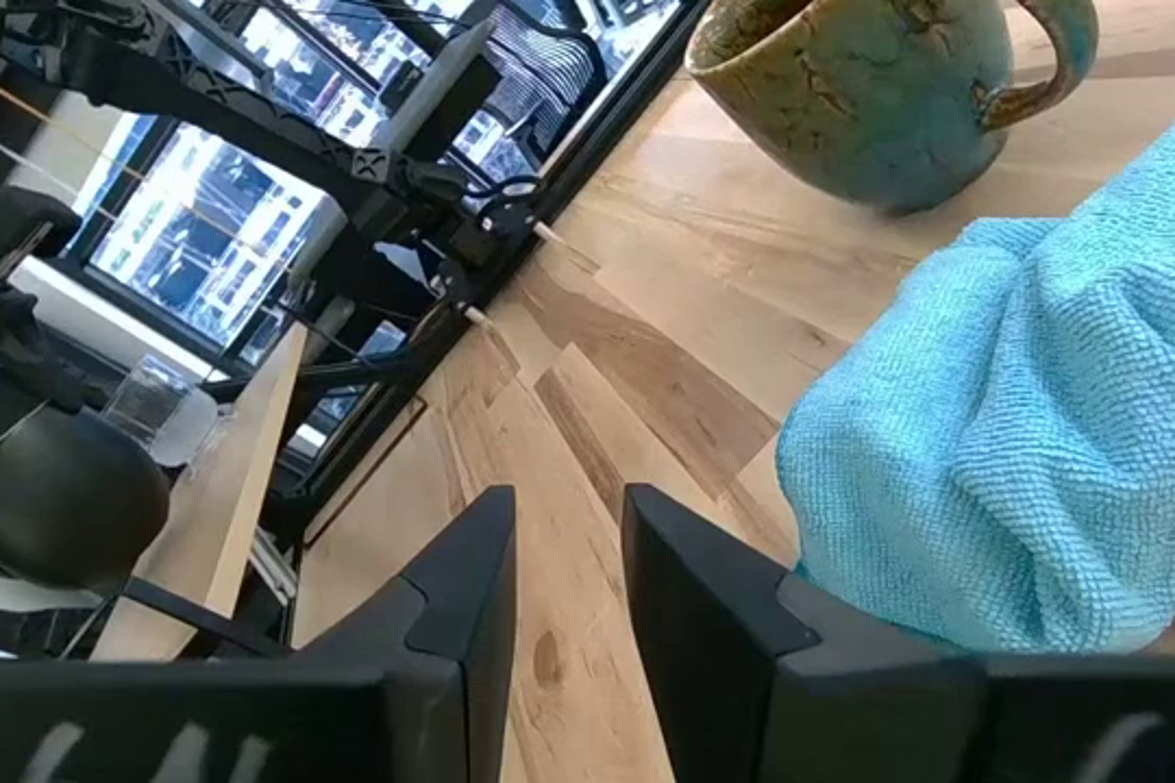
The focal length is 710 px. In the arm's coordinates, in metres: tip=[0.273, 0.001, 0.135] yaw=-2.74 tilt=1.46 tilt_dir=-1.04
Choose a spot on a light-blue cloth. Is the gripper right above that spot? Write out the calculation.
Light-blue cloth: pixel (986, 449)
Going straight down, the gripper lands: below the picture
Offset right in the picture ≈ 0.049 m
Offset up in the picture ≈ 0.052 m
Picture right, in the arm's axes = (cos(yaw), sin(yaw)) = (cos(-2.74), sin(-2.74)) = (-0.920, -0.391)
Picture up, in the arm's axes = (-sin(yaw), cos(yaw)) = (0.391, -0.920)
Move = offset right × picture right + offset up × picture up = 0.049 × (-0.920, -0.391) + 0.052 × (0.391, -0.920) = (-0.025, -0.067) m
Goal = tip + move = (0.273, 0.001) + (-0.025, -0.067) = (0.248, -0.066) m
Length of the move = √((-0.025)² + (-0.067)²) = 0.072 m
Lined up (within 0.02 m)? 0.072 ≥ 0.02, so no
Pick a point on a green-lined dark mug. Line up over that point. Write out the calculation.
Green-lined dark mug: pixel (860, 83)
Going straight down, the gripper lands: below the picture
Offset right in the picture ≈ 0.106 m
Offset up in the picture ≈ 0.190 m
Picture right, in the arm's axes = (cos(yaw), sin(yaw)) = (cos(-2.74), sin(-2.74)) = (-0.920, -0.391)
Picture up, in the arm's axes = (-sin(yaw), cos(yaw)) = (0.391, -0.920)
Move = offset right × picture right + offset up × picture up = 0.106 × (-0.920, -0.391) + 0.190 × (0.391, -0.920) = (-0.023, -0.216) m
Goal = tip + move = (0.273, 0.001) + (-0.023, -0.216) = (0.250, -0.215) m
Length of the move = √((-0.023)² + (-0.216)²) = 0.217 m
Lined up already (within 0.02 m)? 0.217 ≥ 0.02, so no
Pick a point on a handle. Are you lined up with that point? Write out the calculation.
Handle: pixel (1010, 105)
Going straight down, the gripper lands: below the picture
Offset right in the picture ≈ 0.137 m
Offset up in the picture ≈ 0.187 m
Picture right, in the arm's axes = (cos(yaw), sin(yaw)) = (cos(-2.74), sin(-2.74)) = (-0.920, -0.391)
Picture up, in the arm's axes = (-sin(yaw), cos(yaw)) = (0.391, -0.920)
Move = offset right × picture right + offset up × picture up = 0.137 × (-0.920, -0.391) + 0.187 × (0.391, -0.920) = (-0.053, -0.226) m
Goal = tip + move = (0.273, 0.001) + (-0.053, -0.226) = (0.220, -0.225) m
Length of the move = √((-0.053)² + (-0.226)²) = 0.232 m
Lined up (within 0.02 m)? 0.232 ≥ 0.02, so no
